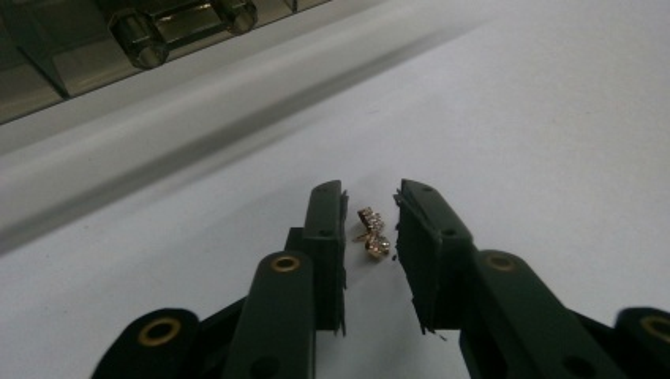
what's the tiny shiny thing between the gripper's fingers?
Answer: it's a small gold-coloured trinket with sparkly stones, maybe a piece of jewellery like an earring.
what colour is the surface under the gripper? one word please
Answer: white
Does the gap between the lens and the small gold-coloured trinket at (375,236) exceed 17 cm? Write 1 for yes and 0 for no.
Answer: 0
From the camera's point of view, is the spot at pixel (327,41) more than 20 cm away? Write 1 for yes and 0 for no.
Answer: 0
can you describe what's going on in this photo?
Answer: a dark two-fingered gripper is open over a pale surface, with a little sparkly piece sitting between its ragged-edged fingertips. part of a see-through, smoky plastic container shows in the top left corner. the rest of the surface is mostly bare, with a soft shadowy band running across it.
